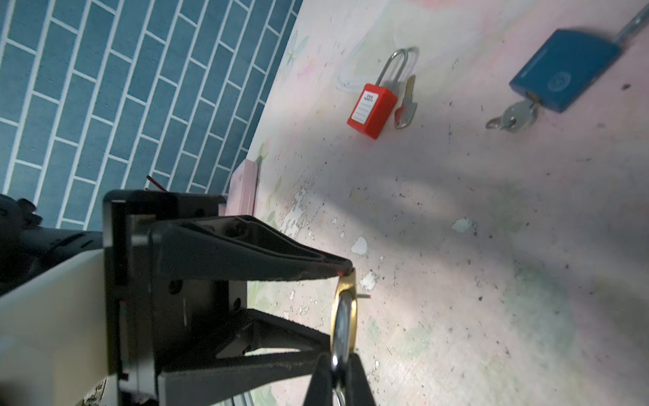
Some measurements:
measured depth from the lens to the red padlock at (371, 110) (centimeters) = 26.9
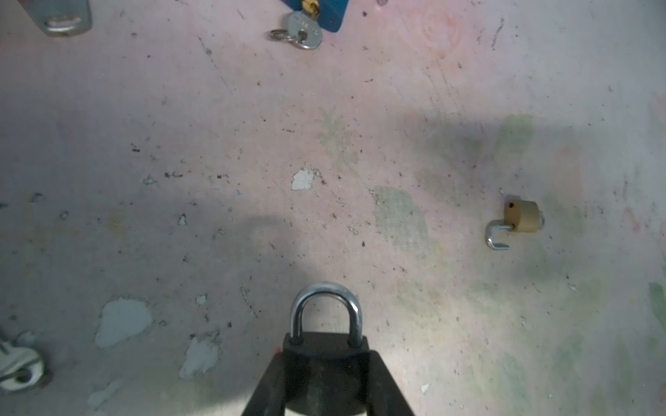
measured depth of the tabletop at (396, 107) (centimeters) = 14.6
